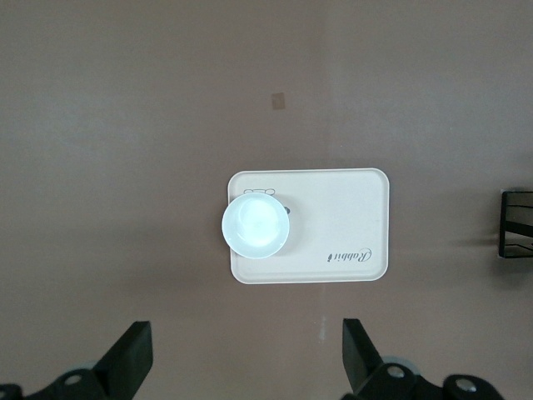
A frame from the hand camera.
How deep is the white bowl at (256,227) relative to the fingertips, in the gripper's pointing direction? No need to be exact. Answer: 445 millimetres
